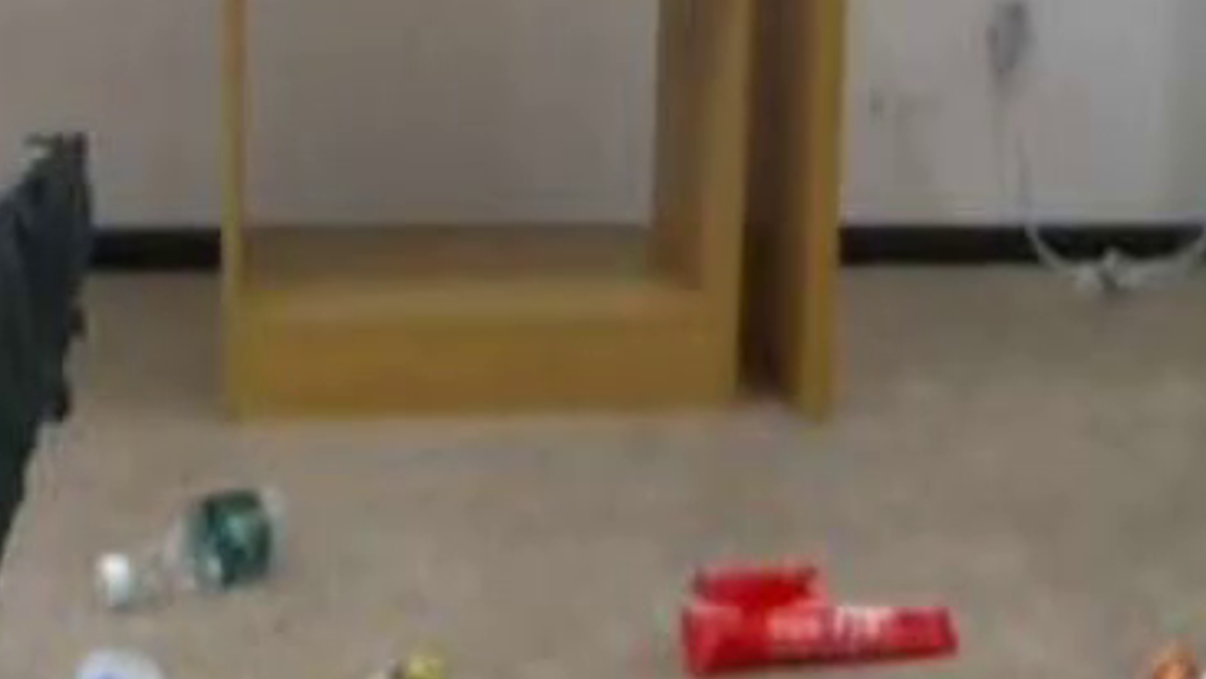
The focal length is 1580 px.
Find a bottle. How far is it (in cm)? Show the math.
Position in the image: (225, 545)
Endpoints: (97, 566), (281, 528)
Size in the image = √((281 − 97)² + (566 − 528)²) = 188 px
True size ≈ 15.6 cm
Depth = focal length × true size / size in the image = 1580 × 15.6 / 188 = 131.1 cm
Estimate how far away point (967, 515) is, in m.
1.607
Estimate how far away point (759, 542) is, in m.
1.512
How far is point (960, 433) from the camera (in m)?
1.834
